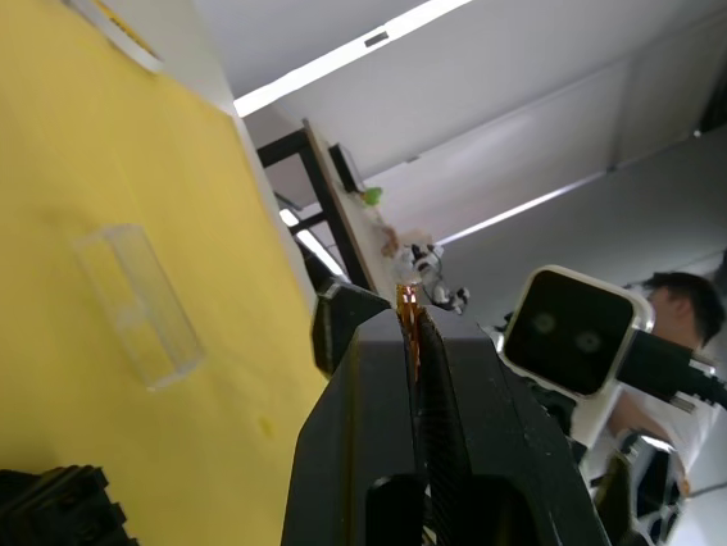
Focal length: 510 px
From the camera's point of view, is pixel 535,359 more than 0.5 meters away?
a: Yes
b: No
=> b
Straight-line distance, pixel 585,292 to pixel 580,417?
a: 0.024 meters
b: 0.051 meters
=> b
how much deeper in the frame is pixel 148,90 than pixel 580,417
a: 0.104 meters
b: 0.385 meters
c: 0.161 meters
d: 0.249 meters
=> d
